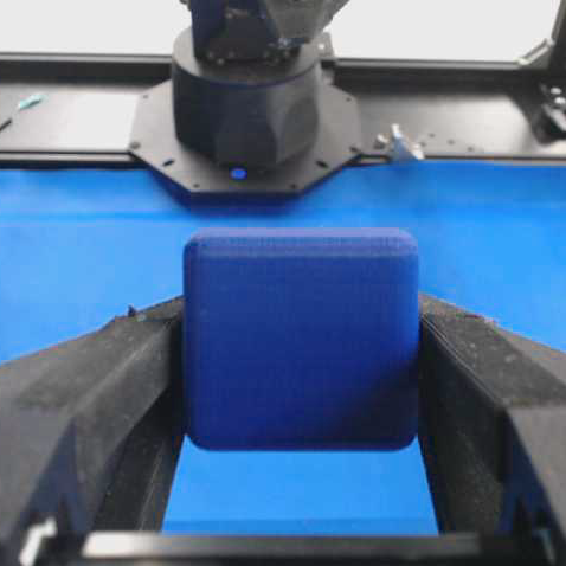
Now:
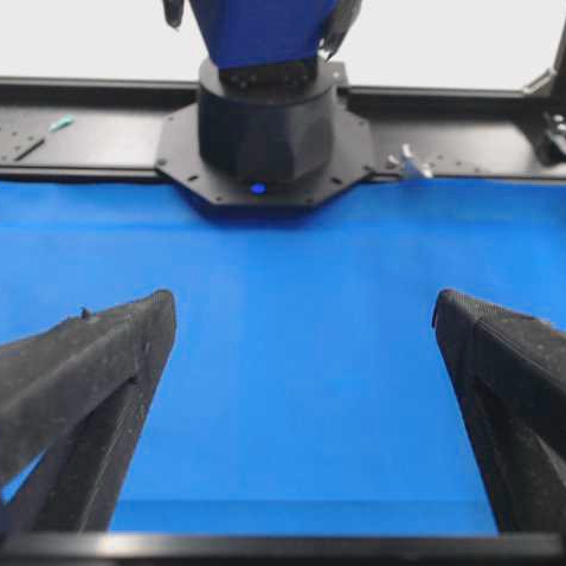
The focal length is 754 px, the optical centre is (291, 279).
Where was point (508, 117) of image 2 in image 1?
[504, 91]
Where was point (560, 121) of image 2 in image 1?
[558, 94]
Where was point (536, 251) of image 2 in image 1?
[533, 238]
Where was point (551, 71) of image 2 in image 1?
[548, 41]
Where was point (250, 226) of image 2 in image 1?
[230, 214]
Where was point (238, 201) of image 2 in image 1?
[217, 188]
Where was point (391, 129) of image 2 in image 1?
[380, 105]
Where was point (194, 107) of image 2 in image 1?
[169, 84]
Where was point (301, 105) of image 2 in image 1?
[283, 84]
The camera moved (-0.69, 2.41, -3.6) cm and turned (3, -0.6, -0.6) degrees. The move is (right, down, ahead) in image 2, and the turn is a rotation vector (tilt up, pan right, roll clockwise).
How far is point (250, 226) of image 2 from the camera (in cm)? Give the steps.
Match in image 1: (230, 214)
Lens distortion: small
Without the rotation = (230, 214) rotated by (-3, 0.6, 0.6) degrees = (239, 253)
Disparity in y = 253 − 226 = 27 px
Pixels from centre = 253 − 279 = -26 px
Depth = (focal length × move down − pixels from centre × move ahead) / disparity = (754 × 2.41 − (-26) × (-3.6)) / 27 = (1817.14 − 93.6) / 27 = 1723.54 / 27 = 63.8 cm
